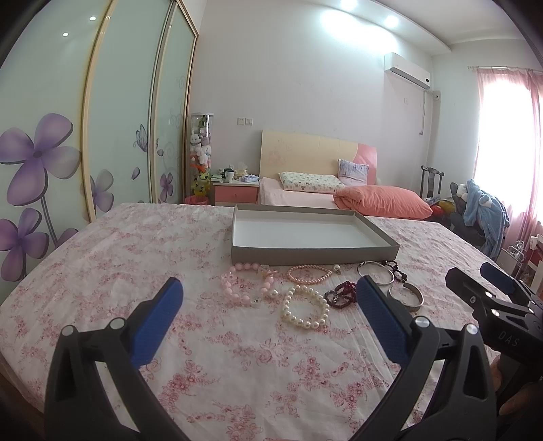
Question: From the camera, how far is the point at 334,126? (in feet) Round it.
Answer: 7ft

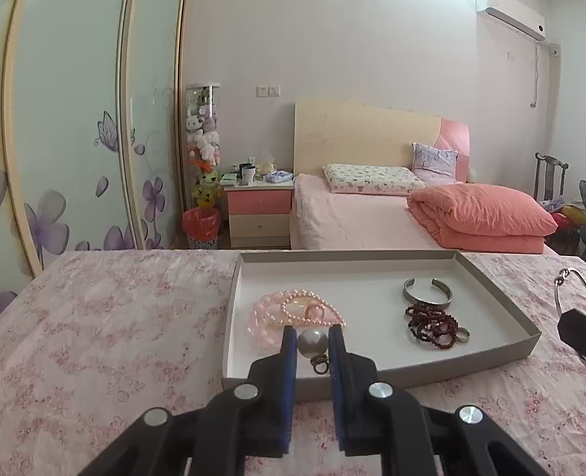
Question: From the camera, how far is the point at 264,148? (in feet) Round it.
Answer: 7ft

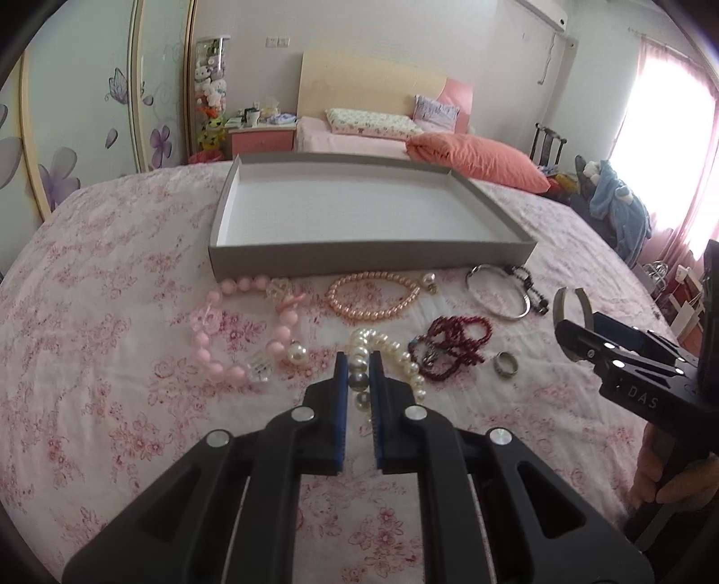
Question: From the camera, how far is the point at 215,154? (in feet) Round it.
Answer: 5ft

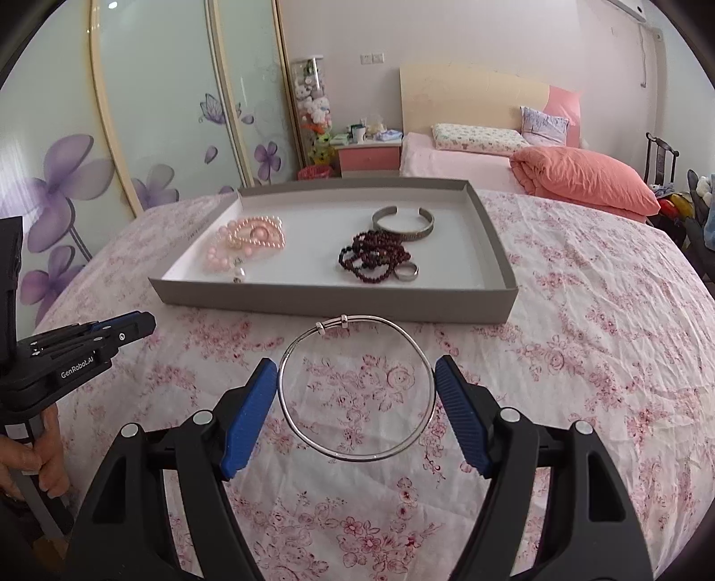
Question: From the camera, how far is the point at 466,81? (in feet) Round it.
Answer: 5ft

